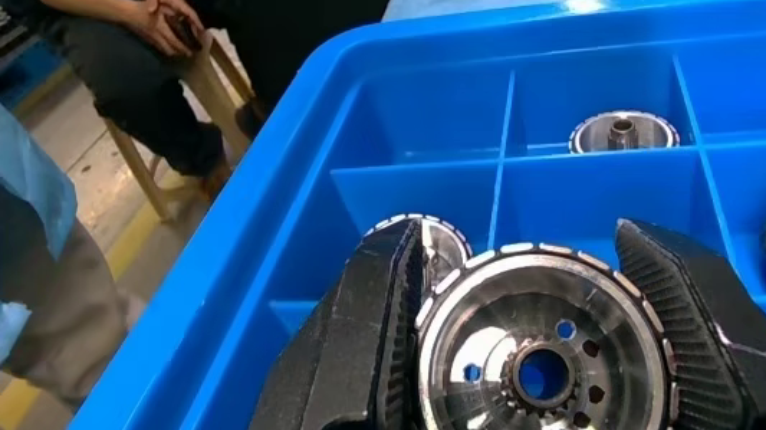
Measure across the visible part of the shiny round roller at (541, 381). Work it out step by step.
Real size ≈ 3.4 cm
Edge pixels: (419, 383), (673, 380)
Apparent size = √((673 - 419)² + (383 - 380)²) = 254 px
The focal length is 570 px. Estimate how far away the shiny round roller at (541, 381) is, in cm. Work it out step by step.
Distance = focal length · real size / apparent size = 570 · 3.4 / 254 = 7.6 cm
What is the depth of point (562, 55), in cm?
18.7
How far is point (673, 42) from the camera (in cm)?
17.9
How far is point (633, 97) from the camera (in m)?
0.189
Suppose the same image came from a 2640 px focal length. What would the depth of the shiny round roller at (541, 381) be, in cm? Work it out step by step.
Distance = focal length · real size / apparent size = 2640 · 3.4 / 254 = 35.3 cm
